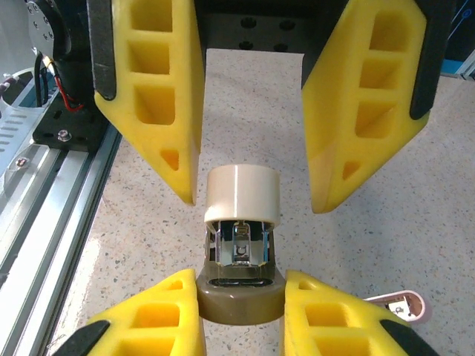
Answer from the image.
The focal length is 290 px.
> In the wrist cam view, is the stapler at (242,194) up or down from where the gripper points, and by how much?
1. up: 3.5 cm
2. down: 3.5 cm
1
> At what distance from the camera does the stapler at (242,194) appear?
1. 3.6 cm
2. 1.7 cm
3. 16.6 cm
4. 7.7 cm
4
